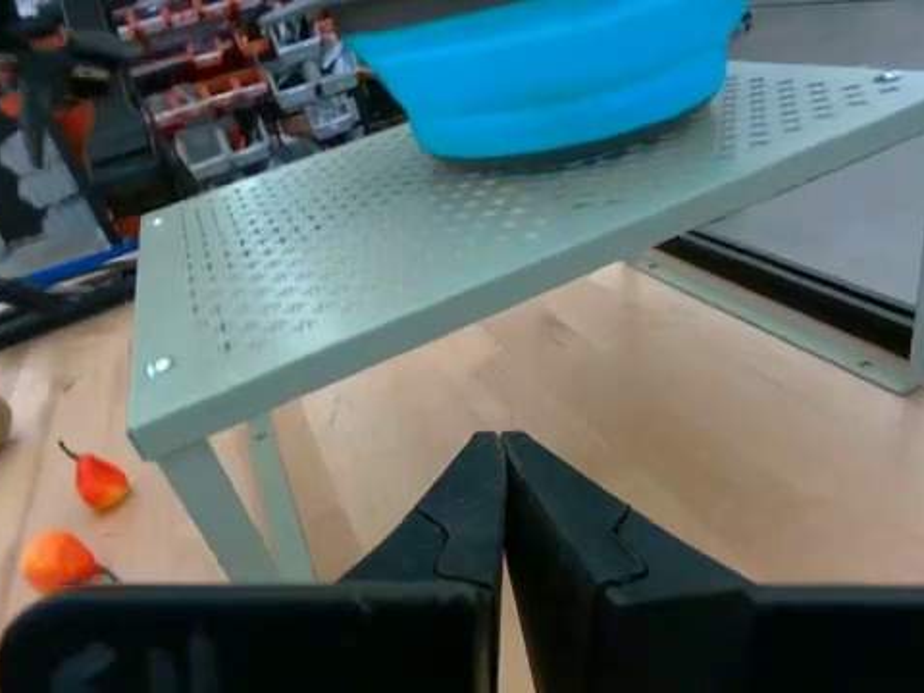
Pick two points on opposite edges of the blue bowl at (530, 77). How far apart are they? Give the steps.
Actual size ≈ 12.9 cm
Edge pixels: (399, 103), (728, 39)
Size in pixels = √((728 - 399)² + (103 - 39)²) = 335 px
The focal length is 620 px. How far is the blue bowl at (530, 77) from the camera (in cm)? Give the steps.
Distance = focal length × actual size / size in pixels = 620 × 12.9 / 335 = 23.9 cm
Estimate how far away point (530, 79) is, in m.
0.221
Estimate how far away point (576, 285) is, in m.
0.475
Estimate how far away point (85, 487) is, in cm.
37.9
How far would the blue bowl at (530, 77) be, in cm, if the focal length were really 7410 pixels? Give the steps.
Distance = focal length × actual size / size in pixels = 7410 × 12.9 / 335 = 285.3 cm
